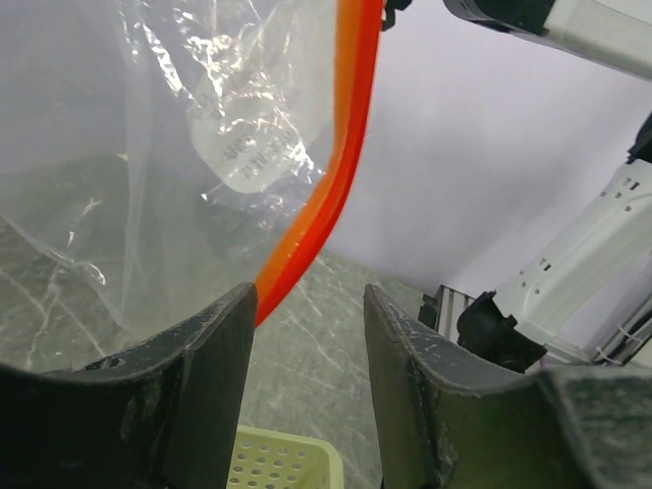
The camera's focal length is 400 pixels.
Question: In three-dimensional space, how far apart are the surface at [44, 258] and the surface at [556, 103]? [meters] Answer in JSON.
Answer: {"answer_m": 0.752}

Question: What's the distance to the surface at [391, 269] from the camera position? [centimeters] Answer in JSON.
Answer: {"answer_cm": 78.3}

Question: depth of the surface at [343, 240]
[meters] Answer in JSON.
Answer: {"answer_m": 0.792}

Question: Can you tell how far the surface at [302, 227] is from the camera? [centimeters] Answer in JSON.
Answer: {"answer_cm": 15.4}

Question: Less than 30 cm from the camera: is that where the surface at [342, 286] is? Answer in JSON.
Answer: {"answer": false}

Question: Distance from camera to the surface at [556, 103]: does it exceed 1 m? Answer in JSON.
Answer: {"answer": false}

